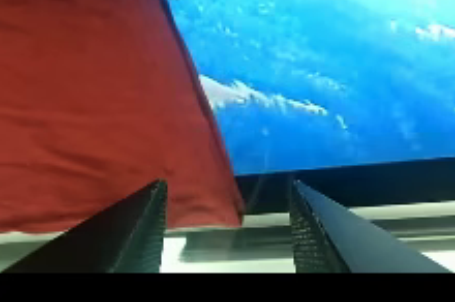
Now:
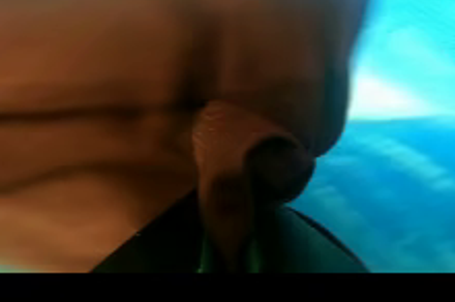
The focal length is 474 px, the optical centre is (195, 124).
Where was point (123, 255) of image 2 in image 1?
on the gripper
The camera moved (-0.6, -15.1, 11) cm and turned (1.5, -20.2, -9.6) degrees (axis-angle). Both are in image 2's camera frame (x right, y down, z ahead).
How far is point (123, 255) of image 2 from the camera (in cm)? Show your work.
Same point in image 1: it moves with the camera, so can't triangulate
Depth by eye ~ 10.7 cm
